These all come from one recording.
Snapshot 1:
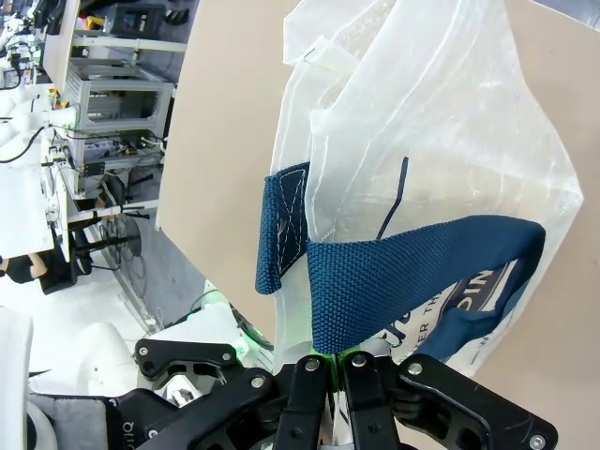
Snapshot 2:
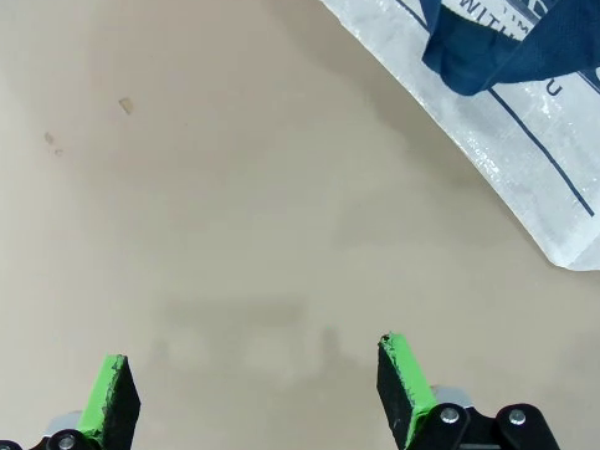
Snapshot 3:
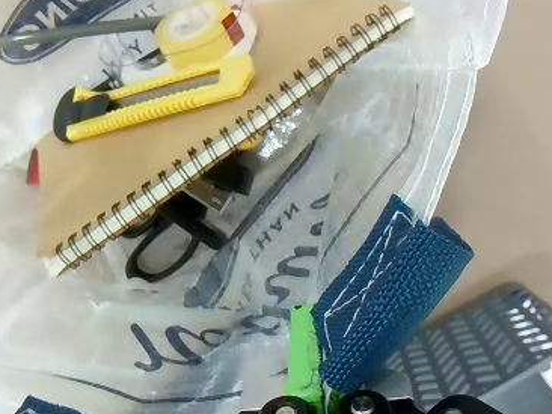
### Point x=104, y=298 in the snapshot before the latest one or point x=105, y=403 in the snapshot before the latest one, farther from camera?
Point x=104, y=298 in the snapshot before the latest one is more distant.

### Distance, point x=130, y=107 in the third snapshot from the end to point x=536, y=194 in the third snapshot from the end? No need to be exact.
roughly 2.5 meters

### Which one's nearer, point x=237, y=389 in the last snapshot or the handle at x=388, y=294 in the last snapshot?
The handle at x=388, y=294 in the last snapshot is nearer.

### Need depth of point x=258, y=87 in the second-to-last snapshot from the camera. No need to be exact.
About 0.3 meters.

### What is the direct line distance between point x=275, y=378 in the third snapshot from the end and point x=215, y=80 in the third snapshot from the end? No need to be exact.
Looks like 0.6 meters.

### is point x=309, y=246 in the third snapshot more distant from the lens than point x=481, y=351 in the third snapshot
No.

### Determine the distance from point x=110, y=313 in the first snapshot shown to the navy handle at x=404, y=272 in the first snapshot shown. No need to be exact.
Approximately 3.9 meters.

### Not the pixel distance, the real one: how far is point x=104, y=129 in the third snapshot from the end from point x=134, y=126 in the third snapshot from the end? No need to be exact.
Roughly 0.2 meters in a straight line.

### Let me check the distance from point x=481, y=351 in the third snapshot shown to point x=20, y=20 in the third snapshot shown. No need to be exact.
Close to 0.3 meters.

